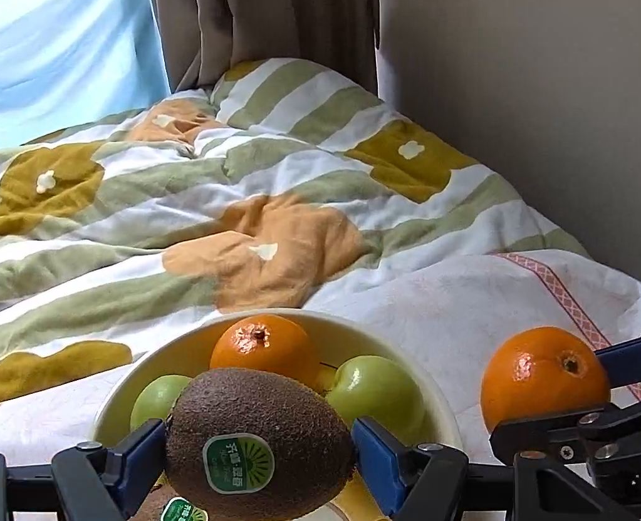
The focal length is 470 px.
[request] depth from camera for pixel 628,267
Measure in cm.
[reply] About 77.5 cm.
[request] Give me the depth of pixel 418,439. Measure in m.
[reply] About 0.235 m.
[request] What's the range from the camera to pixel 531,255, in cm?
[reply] About 39.5 cm.
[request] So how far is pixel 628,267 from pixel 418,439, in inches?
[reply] About 30.7 in.
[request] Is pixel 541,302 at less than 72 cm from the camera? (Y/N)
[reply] Y.
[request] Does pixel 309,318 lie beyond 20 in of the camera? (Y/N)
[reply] N.
